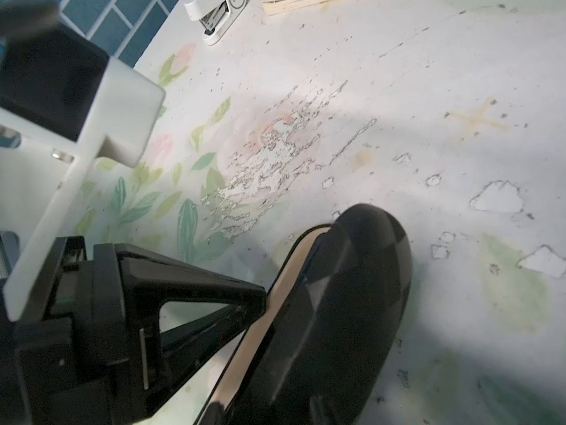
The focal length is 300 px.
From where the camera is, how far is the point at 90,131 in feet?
0.321

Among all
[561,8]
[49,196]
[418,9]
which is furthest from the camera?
[418,9]

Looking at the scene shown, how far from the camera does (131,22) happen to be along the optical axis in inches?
19.45

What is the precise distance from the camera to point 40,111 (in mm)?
92

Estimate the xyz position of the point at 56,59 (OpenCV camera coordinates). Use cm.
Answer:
(-7.1, -4.4, 9.4)

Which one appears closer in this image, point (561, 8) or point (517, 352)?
point (517, 352)

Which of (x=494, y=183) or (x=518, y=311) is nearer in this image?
(x=518, y=311)

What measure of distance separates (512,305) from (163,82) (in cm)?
40.8

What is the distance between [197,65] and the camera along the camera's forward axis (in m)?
0.367

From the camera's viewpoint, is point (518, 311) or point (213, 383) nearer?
point (518, 311)

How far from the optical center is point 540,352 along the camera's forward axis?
12.8 centimetres

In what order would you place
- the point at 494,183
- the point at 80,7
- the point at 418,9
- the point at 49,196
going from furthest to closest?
the point at 80,7 → the point at 418,9 → the point at 494,183 → the point at 49,196

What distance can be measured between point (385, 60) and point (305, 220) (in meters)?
0.129

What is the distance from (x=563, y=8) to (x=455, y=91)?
0.068 metres

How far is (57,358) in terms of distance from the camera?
0.254 ft

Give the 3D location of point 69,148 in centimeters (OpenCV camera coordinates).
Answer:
(-7.0, -1.9, 9.6)

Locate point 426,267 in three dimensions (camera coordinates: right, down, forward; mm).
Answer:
(75, 28, 162)

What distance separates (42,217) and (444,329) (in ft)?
0.563

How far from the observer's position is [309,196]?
21.5 cm

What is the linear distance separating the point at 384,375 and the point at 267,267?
9.3cm

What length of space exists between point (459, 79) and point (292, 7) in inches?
7.61

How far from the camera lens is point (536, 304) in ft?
0.447

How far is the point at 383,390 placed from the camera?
0.475 feet
